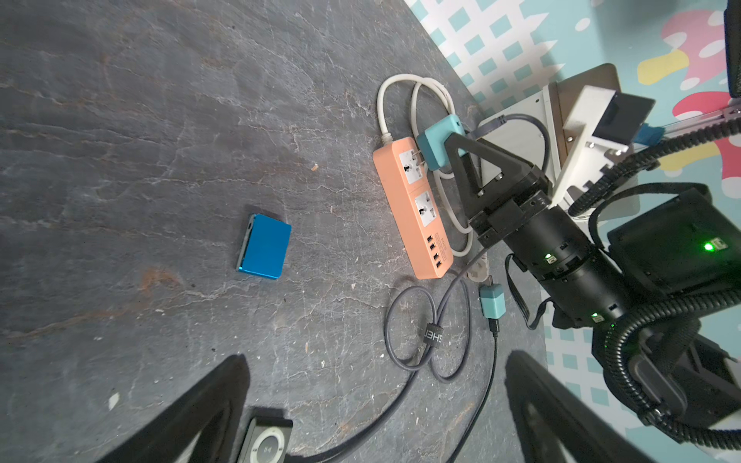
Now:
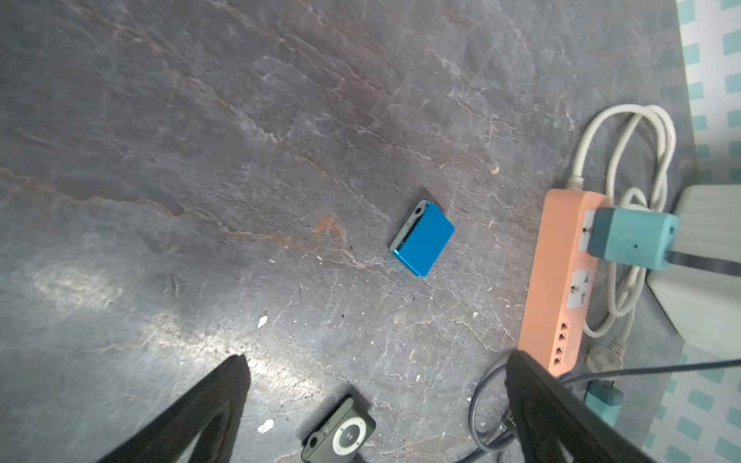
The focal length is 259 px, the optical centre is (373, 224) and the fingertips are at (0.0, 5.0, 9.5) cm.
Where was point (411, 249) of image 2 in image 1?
[254, 259]
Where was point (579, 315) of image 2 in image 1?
[437, 226]
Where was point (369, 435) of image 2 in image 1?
[290, 437]
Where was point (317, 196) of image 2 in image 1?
[129, 256]
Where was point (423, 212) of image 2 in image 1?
[253, 225]
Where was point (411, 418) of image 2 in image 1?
[333, 401]
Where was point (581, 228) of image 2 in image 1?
[403, 167]
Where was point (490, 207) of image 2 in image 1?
[324, 196]
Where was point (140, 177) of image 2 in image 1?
out of view
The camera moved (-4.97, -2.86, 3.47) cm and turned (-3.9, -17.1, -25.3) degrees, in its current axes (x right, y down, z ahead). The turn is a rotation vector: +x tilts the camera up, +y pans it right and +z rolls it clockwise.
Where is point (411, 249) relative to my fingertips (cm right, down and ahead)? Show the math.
Same point in image 1: (254, 259)
Lens distortion: small
Corrected for the turn = (254, 259) rotated by (3.9, 17.1, 25.3) degrees = (337, 206)
Disparity in x = 337 - 411 = -74 px
Pixels from centre = 337 - 373 = -36 px
Depth = (focal length * move right - pixels from centre * move ahead) / disparity = (259 * (-4.97) - (-36) * 3.47) / (-74) = (-1287.23 - (-124.92)) / (-74) = -1162.31 / (-74) = 15.7 cm
Right of the camera = (x - centre x) * depth / focal length = (411 - 373) * 15.7 / 259 = 2.3 cm
Down from the camera = (y - centre y) * depth / focal length = (249 - 224) * 15.7 / 259 = 1.5 cm
From the fingertips = (right, down, depth) - fingertips = (2.3, 1.5, 15.7) - (0.0, 5.0, 9.5) = (2.3, -3.5, 6.2) cm
Between the fingers? no
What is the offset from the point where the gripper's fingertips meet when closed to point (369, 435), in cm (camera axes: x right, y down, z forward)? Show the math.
Same point in image 1: (290, 437)
Lens distortion: small
Corrected for the turn = (290, 437) rotated by (3.9, 17.1, 25.3) degrees = (302, 360)
Disparity in y = 360 - 435 = -75 px
Pixels from centre = 360 - 224 = 136 px
Depth = (focal length * move down - pixels from centre * move ahead) / disparity = (259 * (-2.86) - 136 * 3.47) / (-75) = (-740.74 - 471.92) / (-75) = -1212.66 / (-75) = 16.2 cm
Right of the camera: about -0.2 cm
Down from the camera: about 12.4 cm
From the fingertips = (right, down, depth) - fingertips = (-0.2, 12.4, 16.2) - (0.0, 5.0, 9.5) = (-0.2, 7.4, 6.7) cm
Between the fingers? no
